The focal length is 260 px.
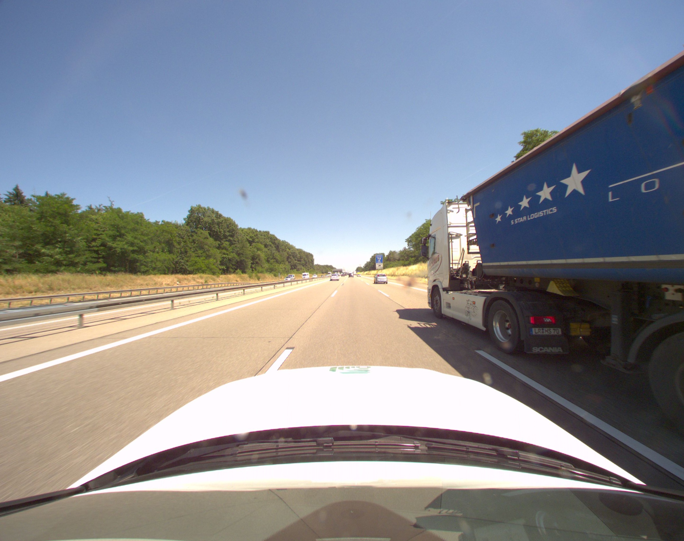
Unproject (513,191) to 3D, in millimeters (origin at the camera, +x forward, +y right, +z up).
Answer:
(4469, 2911, 1331)

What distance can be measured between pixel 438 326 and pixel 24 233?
52.8m

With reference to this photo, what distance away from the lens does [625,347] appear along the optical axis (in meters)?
3.34

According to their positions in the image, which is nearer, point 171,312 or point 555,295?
point 555,295

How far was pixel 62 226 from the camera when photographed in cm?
3494

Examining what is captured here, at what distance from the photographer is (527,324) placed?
13.6 feet

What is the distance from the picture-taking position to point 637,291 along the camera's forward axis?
310 cm

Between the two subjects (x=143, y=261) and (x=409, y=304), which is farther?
(x=143, y=261)

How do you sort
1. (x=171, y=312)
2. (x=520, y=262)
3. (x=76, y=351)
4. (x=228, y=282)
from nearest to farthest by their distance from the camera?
(x=520, y=262)
(x=76, y=351)
(x=171, y=312)
(x=228, y=282)

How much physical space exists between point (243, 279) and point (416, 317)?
6730cm

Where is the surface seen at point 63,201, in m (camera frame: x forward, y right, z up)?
(37.69, -41.65, 9.78)

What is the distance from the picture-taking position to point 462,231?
6531 millimetres

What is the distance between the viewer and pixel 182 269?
64.9m

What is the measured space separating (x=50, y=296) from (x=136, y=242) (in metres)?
22.6

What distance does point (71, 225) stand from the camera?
125 ft

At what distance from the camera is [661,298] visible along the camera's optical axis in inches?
115

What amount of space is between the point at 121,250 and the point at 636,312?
174 ft

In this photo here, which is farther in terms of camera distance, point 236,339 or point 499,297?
point 236,339

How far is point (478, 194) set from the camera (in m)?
5.62

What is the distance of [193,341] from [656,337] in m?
7.92

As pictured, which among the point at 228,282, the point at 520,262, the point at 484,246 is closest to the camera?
the point at 520,262

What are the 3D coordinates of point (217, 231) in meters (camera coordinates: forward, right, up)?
(77.55, -39.08, 11.14)

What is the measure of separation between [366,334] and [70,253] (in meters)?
50.7
